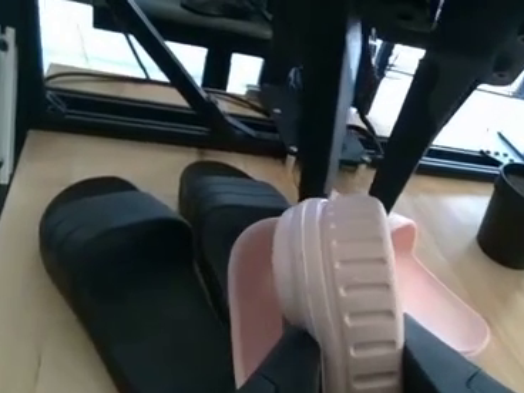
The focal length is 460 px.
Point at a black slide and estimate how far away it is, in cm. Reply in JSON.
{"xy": [116, 241], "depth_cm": 34.8}
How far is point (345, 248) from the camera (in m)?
0.093
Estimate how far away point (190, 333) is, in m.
0.342
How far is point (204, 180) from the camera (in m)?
0.448
